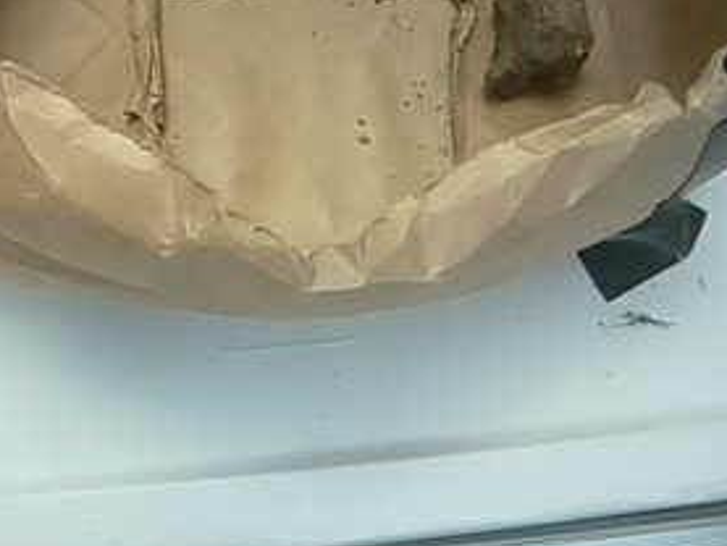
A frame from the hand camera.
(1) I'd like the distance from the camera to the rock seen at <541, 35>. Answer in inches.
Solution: 11.4in
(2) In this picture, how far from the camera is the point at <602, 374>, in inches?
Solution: 11.7in
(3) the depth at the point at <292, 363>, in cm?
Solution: 28.0cm
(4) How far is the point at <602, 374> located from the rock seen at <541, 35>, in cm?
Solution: 11.0cm
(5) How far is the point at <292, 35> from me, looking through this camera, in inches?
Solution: 11.9in
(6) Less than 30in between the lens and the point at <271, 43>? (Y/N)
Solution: Y
